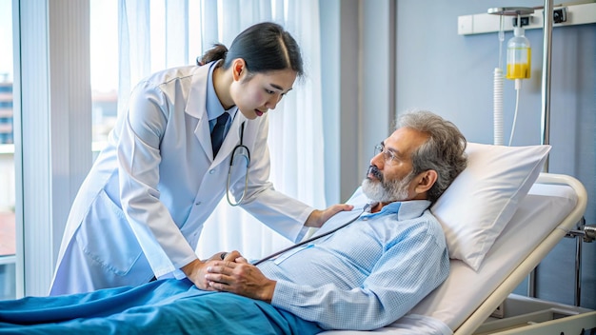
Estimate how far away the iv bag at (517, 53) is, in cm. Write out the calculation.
Endpoints: (519, 27), (518, 79)
Physical size ≈ 19.5 cm
Size in pixels = √((519 - 518)² + (79 - 27)²) = 52 px
Focal length ≈ 710 px
Distance = focal length · physical size / size in pixels = 710 · 19.5 / 52 = 266.2 cm
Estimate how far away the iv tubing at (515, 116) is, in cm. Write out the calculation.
Endpoints: (517, 78), (511, 145)
Physical size ≈ 26.1 cm
Size in pixels = √((517 - 511)² + (145 - 78)²) = 67 px
Distance = focal length · physical size / size in pixels = 710 · 26.1 / 67 = 276.6 cm
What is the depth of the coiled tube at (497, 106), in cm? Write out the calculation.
Endpoints: (498, 67), (498, 145)
Physical size ≈ 29.8 cm
Size in pixels = 145 - 67 = 78 px
Distance = focal length · physical size / size in pixels = 710 · 29.8 / 78 = 271.3 cm
